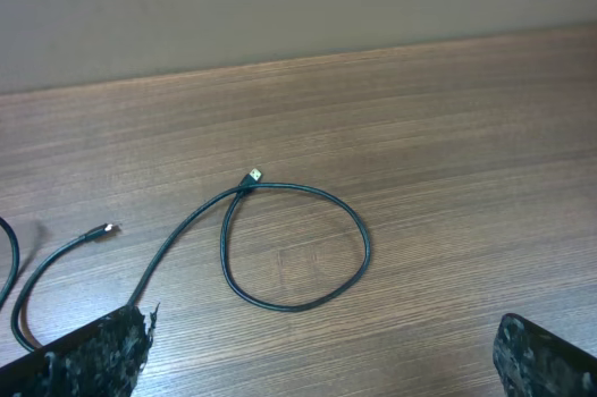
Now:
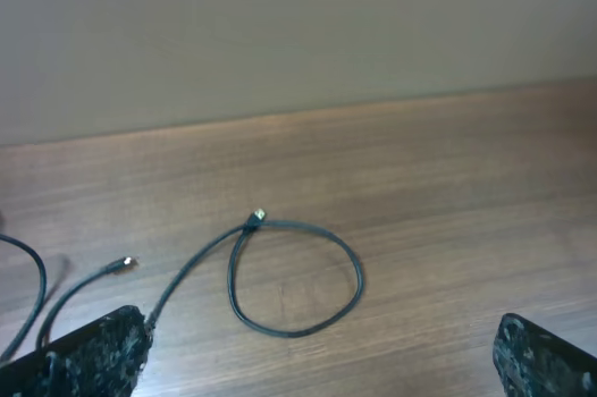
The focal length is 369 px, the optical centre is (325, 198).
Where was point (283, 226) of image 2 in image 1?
[281, 188]
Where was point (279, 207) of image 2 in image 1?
[277, 166]
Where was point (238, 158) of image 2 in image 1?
[231, 110]
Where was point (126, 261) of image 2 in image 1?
[107, 228]
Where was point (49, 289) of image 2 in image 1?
[23, 260]
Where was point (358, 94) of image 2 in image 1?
[366, 36]
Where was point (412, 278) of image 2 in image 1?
[425, 246]
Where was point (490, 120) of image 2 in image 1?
[516, 67]
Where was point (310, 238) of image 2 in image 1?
[312, 202]
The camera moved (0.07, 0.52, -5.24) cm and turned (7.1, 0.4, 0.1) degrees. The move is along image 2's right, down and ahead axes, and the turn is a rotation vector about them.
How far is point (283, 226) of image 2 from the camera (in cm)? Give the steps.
Match in image 1: (281, 188)
Lens distortion: small
With the camera's turn undone = (281, 188) rotated by (-7.1, -0.4, -0.1) degrees = (278, 234)
Disparity in y = 234 − 226 = 8 px, too small to triangulate
Depth by eye ≈ 47.9 cm
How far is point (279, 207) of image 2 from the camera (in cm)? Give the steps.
Match in image 1: (277, 166)
Lens distortion: small
With the camera's turn undone = (277, 166) rotated by (-7.1, -0.4, -0.1) degrees = (275, 212)
Disparity in y = 212 − 207 = 5 px, too small to triangulate
Depth by eye ≈ 49.6 cm
